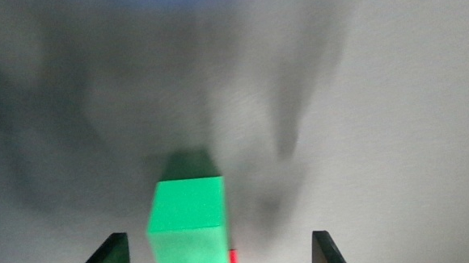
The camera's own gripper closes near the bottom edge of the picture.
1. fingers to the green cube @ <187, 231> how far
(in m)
About 0.035 m.
